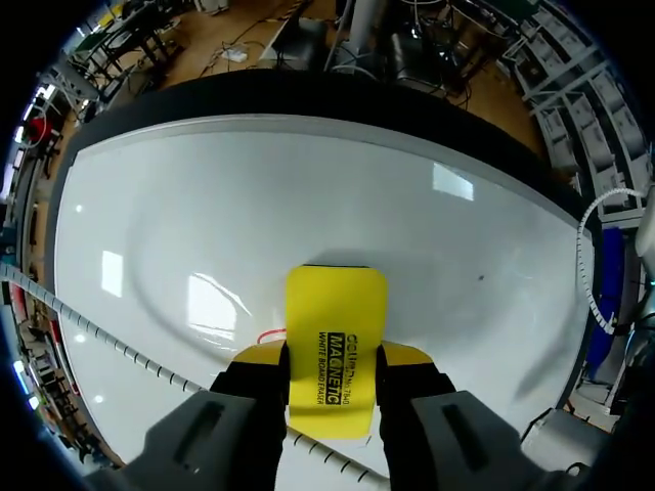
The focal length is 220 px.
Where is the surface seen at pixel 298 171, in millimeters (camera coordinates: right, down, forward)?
(-22, -50, 129)

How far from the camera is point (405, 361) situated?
8.0cm

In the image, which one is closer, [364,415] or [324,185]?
[364,415]

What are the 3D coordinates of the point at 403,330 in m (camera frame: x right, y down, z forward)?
(0.047, 0.053, 0.130)

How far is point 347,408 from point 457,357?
9.9 centimetres

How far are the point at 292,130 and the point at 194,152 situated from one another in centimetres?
7.5

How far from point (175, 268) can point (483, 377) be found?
26.6 centimetres

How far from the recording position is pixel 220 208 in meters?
0.125

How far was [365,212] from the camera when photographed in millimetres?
131

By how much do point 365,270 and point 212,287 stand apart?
0.318 feet

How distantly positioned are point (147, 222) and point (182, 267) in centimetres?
5.2

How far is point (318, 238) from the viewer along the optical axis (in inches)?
5.06

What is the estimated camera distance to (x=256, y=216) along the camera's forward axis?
12.6 cm

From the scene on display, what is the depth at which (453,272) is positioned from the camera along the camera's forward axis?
134 mm

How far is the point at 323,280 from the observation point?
9.8cm

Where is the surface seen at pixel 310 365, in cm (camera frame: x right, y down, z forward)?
(-1.1, 5.5, 9.3)

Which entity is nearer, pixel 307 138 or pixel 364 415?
pixel 364 415

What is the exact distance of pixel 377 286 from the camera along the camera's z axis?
3.85 inches

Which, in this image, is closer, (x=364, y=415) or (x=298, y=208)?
(x=364, y=415)

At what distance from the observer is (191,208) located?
0.403ft

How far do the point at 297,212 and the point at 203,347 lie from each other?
0.114 metres
